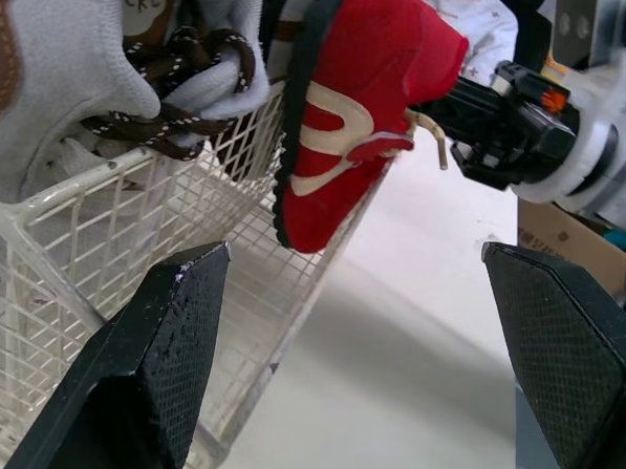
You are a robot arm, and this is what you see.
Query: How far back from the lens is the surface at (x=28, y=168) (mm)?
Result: 106 mm.
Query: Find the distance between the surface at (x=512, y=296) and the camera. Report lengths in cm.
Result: 8.7 cm.
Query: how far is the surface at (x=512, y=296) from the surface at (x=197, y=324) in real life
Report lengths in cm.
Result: 6.5 cm.
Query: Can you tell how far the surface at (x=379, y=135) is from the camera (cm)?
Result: 18.4 cm.
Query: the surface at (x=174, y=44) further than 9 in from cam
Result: No.
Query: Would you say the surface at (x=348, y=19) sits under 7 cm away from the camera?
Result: No.
